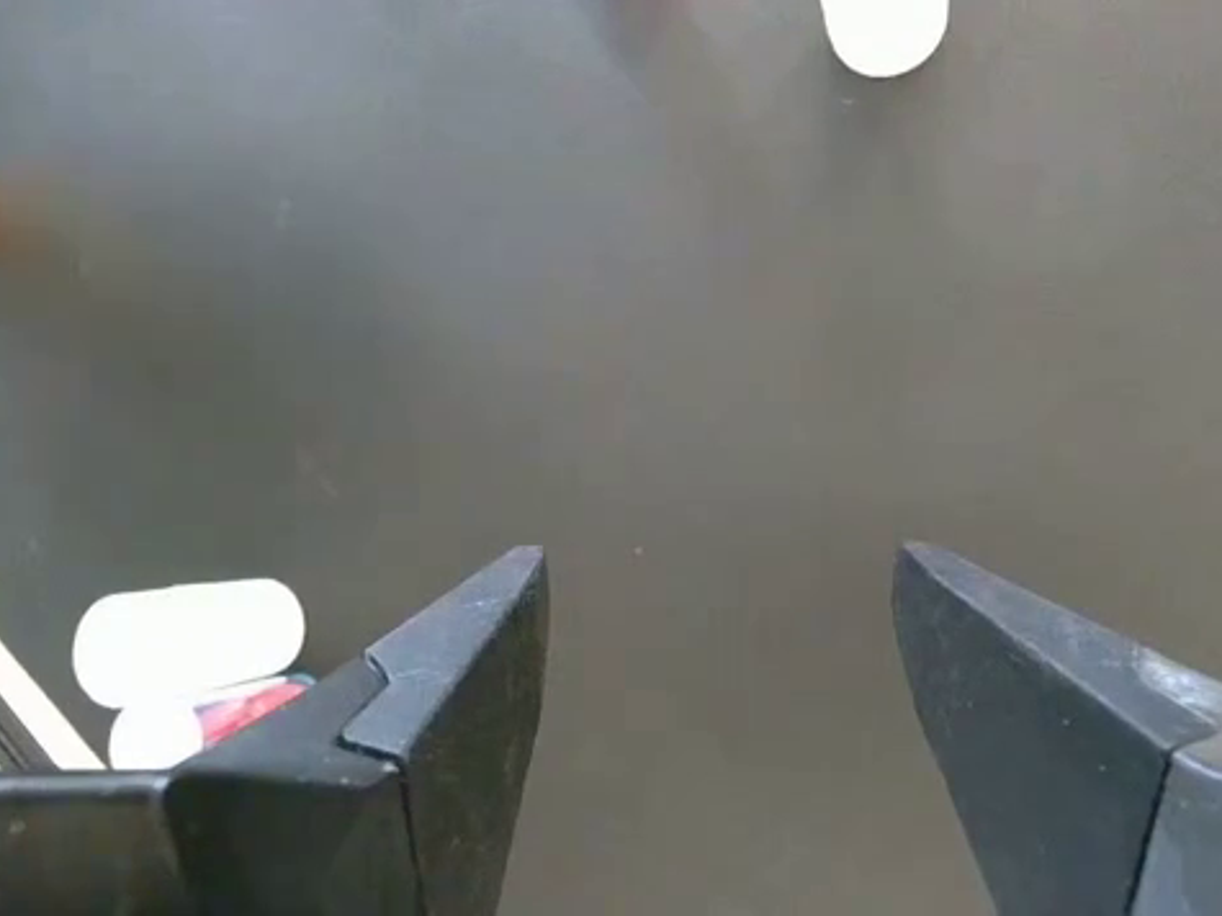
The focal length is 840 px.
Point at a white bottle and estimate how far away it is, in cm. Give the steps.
Location: (875, 52)
Endpoints: (827, 33), (942, 33)
Size in the image = 942 - 827 = 115 px
Physical size ≈ 3.3 cm
Depth = focal length * physical size / size in the image = 840 * 3.3 / 115 = 24.1 cm
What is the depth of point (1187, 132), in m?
0.220
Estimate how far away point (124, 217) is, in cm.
33.5
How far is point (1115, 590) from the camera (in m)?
0.216
